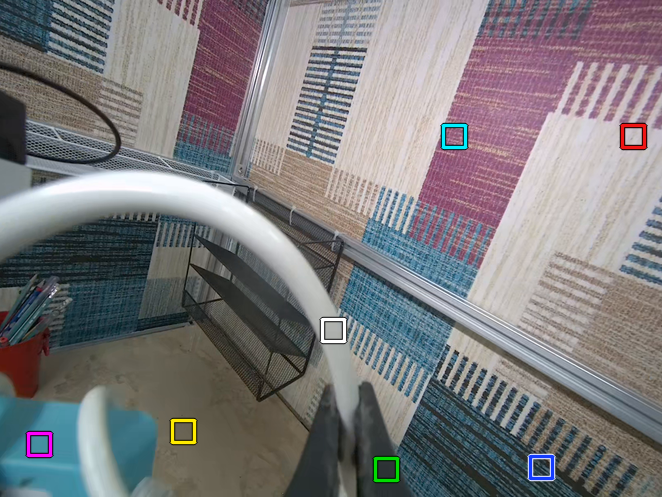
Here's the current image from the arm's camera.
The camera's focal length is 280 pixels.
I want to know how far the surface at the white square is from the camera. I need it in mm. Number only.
72
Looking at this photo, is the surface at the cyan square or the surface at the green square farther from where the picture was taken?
surface at the cyan square
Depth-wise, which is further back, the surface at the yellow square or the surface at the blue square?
surface at the yellow square
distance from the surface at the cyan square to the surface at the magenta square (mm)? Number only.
502
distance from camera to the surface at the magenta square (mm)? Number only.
97
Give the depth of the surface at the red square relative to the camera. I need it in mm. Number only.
311
